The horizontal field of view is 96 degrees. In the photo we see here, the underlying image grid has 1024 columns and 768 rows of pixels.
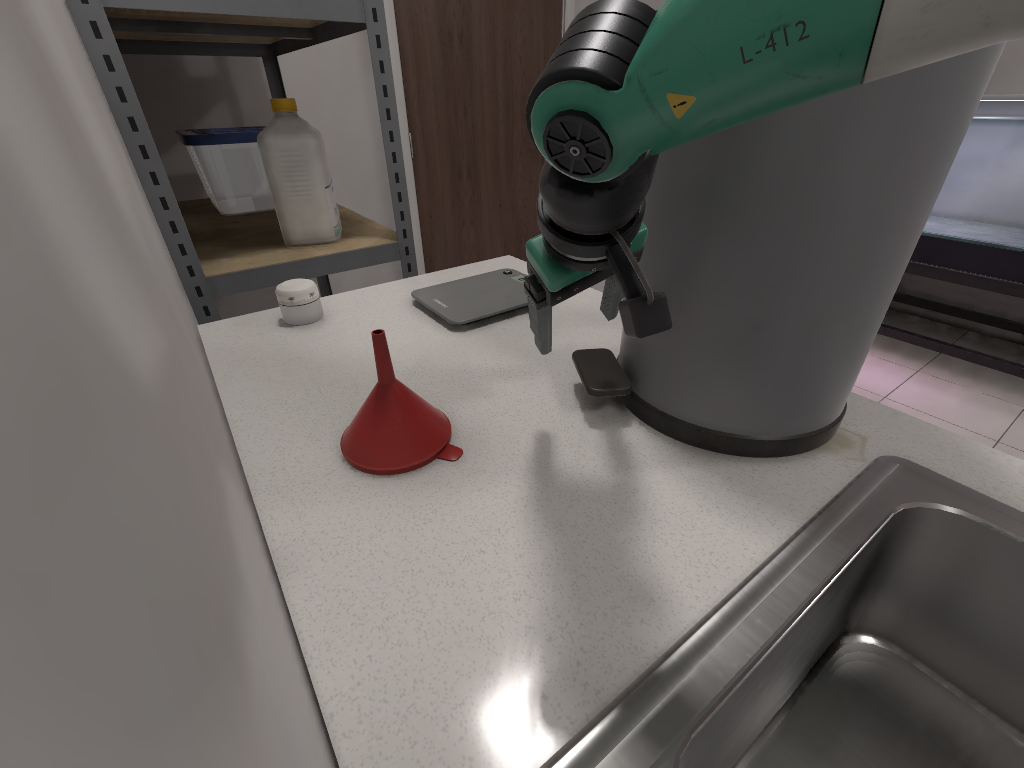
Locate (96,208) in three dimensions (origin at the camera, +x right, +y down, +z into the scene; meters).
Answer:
(-0.166, -0.070, 0.185)

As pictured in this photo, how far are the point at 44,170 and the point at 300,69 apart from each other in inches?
77.34

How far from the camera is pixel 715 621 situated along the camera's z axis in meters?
0.31

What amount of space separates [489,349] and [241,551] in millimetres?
473

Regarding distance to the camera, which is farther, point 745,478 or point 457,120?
point 457,120

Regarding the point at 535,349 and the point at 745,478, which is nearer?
the point at 745,478

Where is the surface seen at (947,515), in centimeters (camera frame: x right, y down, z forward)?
(37.6, 11.4, 39.9)

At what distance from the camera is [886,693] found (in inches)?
16.97

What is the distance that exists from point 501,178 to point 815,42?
2.21 metres

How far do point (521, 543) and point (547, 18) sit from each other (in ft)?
7.67

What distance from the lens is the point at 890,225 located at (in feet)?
1.13

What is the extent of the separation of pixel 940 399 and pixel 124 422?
288.1 cm

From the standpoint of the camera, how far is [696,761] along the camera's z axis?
29.1 cm

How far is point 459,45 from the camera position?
1.82 m

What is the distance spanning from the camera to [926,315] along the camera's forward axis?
9.361 feet

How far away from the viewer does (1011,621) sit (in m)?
0.39

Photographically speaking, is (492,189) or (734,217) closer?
(734,217)

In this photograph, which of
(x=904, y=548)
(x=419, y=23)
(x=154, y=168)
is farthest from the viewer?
(x=419, y=23)

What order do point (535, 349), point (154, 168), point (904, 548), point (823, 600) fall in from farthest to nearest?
point (154, 168)
point (535, 349)
point (904, 548)
point (823, 600)

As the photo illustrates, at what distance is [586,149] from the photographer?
0.22 m

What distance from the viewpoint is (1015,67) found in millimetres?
2264

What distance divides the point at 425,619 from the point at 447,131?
2036 mm

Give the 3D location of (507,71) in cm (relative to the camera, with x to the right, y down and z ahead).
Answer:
(-1.9, -133.7, 197.7)
